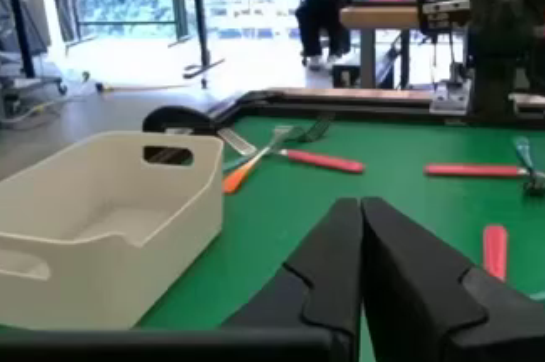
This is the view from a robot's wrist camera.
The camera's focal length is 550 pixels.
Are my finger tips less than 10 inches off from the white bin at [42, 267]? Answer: No
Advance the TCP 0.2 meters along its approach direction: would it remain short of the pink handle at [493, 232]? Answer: Yes
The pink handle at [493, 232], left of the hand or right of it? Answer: To grasp the pink handle at [493, 232], the jaws have to slide right.
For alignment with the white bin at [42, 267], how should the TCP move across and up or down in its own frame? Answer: The alignment correction needed for the white bin at [42, 267] in gripper coordinates is 7.3 inches left and 6.0 inches down.
